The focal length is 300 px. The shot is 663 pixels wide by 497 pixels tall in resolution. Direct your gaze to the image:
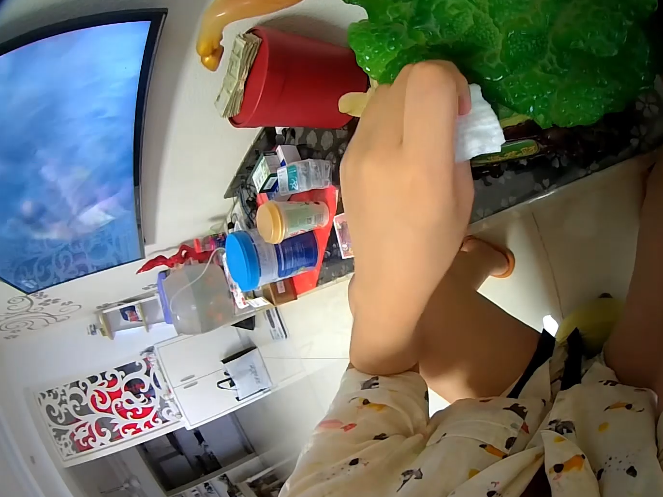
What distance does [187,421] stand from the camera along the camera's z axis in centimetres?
195.7

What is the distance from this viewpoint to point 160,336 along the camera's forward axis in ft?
6.689

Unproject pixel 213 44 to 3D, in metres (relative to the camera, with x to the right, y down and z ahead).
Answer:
(-0.080, -0.131, 0.147)

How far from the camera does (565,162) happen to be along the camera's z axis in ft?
0.849

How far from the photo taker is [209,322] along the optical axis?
4.194ft

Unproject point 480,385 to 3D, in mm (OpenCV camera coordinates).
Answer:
(209, 195, 352)

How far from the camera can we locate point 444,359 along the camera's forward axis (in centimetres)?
37.4

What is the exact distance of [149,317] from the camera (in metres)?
2.001

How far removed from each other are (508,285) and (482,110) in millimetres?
683

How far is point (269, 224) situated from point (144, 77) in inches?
13.56

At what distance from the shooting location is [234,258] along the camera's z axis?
60.0 cm

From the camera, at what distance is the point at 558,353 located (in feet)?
1.180

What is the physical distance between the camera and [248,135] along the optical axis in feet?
2.365

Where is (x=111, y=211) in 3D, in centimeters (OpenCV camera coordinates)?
(-63.8, -11.5, 68.0)
